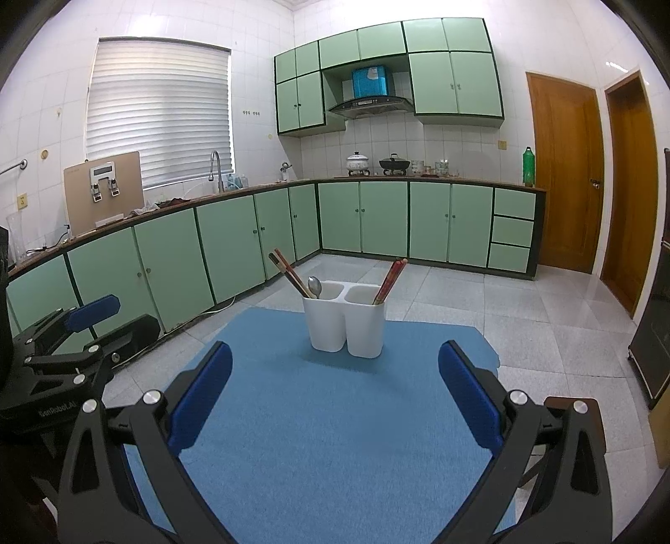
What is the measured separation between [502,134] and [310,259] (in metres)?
2.311

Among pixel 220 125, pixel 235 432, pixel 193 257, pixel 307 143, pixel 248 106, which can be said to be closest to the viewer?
pixel 235 432

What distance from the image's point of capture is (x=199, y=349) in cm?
125.7

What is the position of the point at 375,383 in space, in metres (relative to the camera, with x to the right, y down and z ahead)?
(0.066, 0.184, 0.398)

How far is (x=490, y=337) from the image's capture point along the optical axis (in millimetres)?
1186

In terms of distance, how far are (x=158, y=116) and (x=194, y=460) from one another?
221.7 centimetres

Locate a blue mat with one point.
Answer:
(335, 440)

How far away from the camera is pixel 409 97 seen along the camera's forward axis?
2088mm

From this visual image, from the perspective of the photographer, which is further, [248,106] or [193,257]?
[248,106]

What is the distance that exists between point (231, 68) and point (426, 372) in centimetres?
284.3

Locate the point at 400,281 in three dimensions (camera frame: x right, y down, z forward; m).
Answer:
(0.495, 0.061, 1.926)

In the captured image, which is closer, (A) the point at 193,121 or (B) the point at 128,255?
(B) the point at 128,255

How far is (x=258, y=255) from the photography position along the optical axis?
74.03 inches

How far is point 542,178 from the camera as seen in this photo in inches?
68.03

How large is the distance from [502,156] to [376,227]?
146.9cm

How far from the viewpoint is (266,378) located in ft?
1.382

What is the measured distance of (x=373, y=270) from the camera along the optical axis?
2181 millimetres

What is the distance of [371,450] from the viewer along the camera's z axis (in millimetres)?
280

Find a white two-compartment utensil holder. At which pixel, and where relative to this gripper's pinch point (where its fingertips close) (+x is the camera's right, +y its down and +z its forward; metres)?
(344,322), offset (0.015, 0.051, 0.327)

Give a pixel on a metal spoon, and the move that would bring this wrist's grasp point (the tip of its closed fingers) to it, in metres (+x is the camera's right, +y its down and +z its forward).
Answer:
(315,287), offset (-0.039, -0.011, 0.355)
